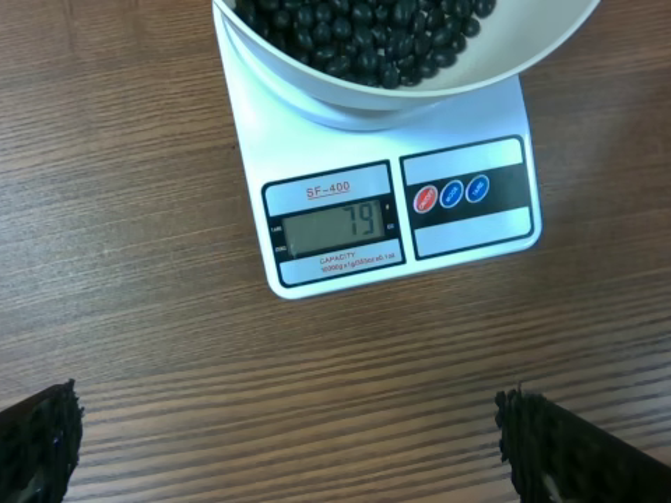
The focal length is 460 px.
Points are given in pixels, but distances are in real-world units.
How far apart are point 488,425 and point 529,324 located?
0.06m

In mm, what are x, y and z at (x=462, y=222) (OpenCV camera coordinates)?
(67, -15, 247)

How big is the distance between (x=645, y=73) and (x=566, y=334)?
162 mm

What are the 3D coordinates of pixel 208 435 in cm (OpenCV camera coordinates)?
(-7.0, 10.2, 24.6)

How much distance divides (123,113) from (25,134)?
54 mm

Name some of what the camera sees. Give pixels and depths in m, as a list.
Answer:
- scale [478,234]: 0.249 m

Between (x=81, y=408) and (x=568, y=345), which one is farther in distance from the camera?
(x=568, y=345)

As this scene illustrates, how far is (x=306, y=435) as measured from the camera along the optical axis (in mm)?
253

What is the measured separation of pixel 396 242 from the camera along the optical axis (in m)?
0.24

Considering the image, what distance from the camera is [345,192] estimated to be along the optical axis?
0.772 ft

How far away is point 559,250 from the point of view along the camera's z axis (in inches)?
10.78

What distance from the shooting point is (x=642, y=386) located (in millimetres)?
280

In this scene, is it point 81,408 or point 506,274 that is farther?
point 506,274

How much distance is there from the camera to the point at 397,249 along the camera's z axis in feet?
0.80

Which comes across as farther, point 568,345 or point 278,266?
point 568,345

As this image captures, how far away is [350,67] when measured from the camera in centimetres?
20.5

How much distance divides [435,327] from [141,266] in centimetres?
16.8

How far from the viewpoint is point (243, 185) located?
249mm
